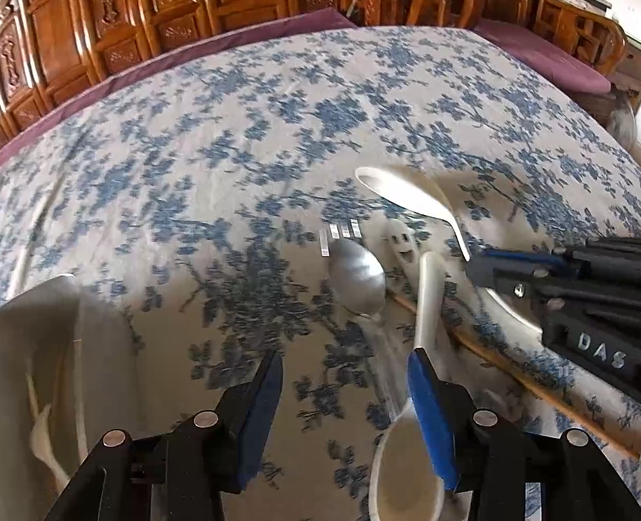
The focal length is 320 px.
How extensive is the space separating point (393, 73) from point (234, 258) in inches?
11.55

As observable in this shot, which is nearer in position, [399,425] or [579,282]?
[579,282]

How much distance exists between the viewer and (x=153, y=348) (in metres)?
0.173

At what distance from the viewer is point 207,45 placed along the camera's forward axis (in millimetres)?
776

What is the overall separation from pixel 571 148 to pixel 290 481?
1.252 feet

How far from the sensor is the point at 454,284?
18.0 cm

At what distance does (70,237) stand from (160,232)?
0.370 ft

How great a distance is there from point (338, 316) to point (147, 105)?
0.384 m

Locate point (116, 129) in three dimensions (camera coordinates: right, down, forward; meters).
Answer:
(-0.263, -0.169, 0.330)

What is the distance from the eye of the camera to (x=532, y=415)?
0.431 feet

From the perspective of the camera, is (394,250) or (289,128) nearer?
(394,250)

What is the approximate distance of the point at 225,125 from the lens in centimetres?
29.2

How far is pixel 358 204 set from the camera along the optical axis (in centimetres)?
21.9

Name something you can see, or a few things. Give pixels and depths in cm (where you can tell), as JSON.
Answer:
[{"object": "ceramic soup spoon", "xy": [406, 492], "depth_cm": 10.3}, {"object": "white tray", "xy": [32, 318]}, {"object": "chopstick", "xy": [530, 381], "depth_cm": 14.0}]

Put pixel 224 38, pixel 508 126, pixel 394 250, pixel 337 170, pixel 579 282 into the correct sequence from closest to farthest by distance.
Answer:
pixel 579 282
pixel 394 250
pixel 337 170
pixel 508 126
pixel 224 38

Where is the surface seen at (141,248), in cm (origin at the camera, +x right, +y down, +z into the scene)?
(-13.4, -1.0, 21.4)

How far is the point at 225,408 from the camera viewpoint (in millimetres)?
85

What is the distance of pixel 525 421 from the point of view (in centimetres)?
13.0
